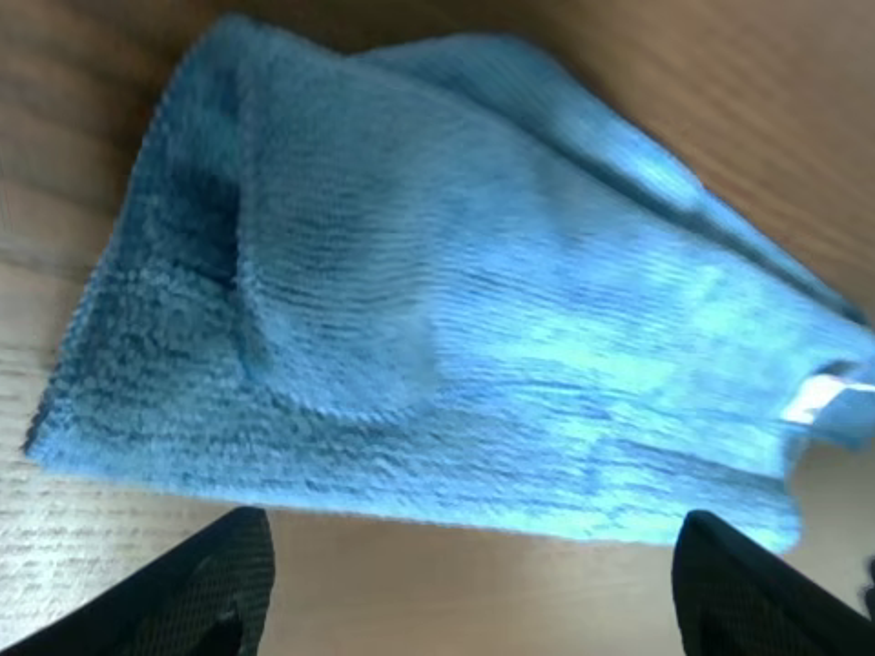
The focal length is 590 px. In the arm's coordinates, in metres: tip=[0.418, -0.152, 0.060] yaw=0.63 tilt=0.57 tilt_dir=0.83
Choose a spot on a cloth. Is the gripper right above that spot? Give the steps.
Cloth: at (436, 316)
Going straight down, the gripper lands at: (351, 417)
Offset right in the image ~ 0.020 m
Offset up in the image ~ 0.022 m
Image right, in the arm's axes = (cos(yaw), sin(yaw)) = (cos(0.63), sin(0.63)) = (0.808, 0.589)
Image up, in the arm's axes = (-sin(yaw), cos(yaw)) = (-0.589, 0.808)
Move = offset right * image right + offset up * image up = 0.020 * (0.808, 0.589) + 0.022 * (-0.589, 0.808) = (0.003, 0.030) m
New position = tip + move = (0.418, -0.152) + (0.003, 0.030) = (0.421, -0.122) m
Distance to move = sqrt(0.003**2 + 0.030**2) = 0.030 m
Lined up (within 0.02 m)? 0.030 >= 0.02, so no
